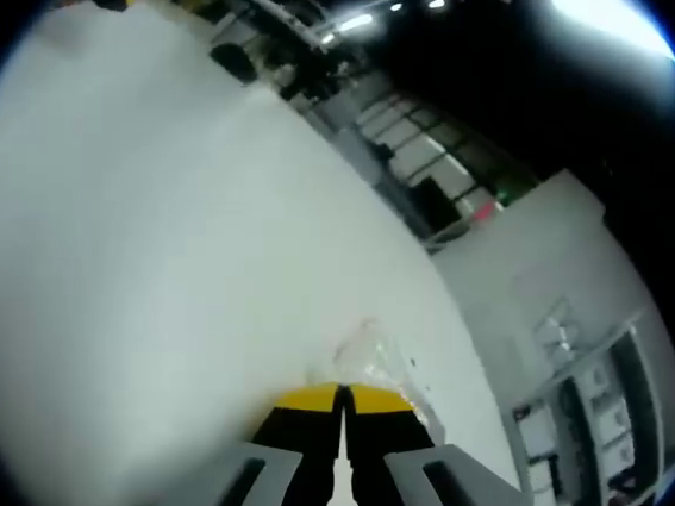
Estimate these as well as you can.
I need to know if pixel (194, 147) is closer than 3.8 inches to the camera.
=> No.
Estimate how far from the lens pixel (307, 264) is.
=> Roughly 6.9 inches.
please estimate depth for pixel (420, 172)
=> Roughly 152.7 inches.
Estimate how far from the lens pixel (254, 461) is.
=> Roughly 1.9 inches.
